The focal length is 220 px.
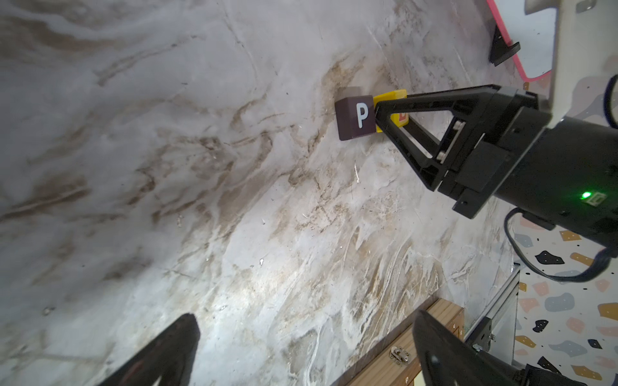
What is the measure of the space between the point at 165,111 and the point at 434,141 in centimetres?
21.0

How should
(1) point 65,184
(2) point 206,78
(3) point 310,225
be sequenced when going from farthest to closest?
(3) point 310,225 > (2) point 206,78 > (1) point 65,184

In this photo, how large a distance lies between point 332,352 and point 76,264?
0.196 metres

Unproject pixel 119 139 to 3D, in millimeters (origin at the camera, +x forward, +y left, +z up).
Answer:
(106, 91, 28)

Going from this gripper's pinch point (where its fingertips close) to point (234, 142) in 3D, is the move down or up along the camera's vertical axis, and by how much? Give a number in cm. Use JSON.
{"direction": "up", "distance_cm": 8.4}

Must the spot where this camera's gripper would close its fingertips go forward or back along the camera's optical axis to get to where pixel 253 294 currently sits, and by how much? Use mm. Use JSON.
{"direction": "forward", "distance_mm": 58}

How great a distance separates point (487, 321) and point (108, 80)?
0.608m

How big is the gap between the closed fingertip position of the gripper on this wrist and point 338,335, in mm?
133

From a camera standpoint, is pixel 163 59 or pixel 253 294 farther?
pixel 253 294

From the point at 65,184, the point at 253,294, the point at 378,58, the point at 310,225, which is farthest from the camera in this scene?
the point at 378,58

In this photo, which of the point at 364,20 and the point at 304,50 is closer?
the point at 304,50

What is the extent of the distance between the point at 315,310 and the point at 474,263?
338mm

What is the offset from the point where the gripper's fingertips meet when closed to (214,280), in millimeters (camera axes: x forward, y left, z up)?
(42, 57, 3)

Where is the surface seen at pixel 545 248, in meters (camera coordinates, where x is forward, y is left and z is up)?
(0.474, -0.524, -0.098)

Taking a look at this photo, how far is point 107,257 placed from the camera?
107mm

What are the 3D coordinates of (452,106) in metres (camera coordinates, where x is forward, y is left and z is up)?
(0.141, -0.095, 0.057)

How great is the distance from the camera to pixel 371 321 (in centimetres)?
23.0

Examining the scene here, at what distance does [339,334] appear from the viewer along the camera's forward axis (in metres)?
0.204

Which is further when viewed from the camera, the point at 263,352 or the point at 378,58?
the point at 378,58

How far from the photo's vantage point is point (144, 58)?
108mm

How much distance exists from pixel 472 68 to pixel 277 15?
30.4cm

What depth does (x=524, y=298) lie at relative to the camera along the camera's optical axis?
1.748ft

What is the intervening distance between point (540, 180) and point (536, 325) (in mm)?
657

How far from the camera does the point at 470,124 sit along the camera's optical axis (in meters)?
0.131

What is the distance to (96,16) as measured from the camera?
0.098 meters

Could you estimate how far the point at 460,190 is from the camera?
0.506 ft

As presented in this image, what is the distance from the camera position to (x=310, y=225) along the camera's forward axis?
0.570 ft
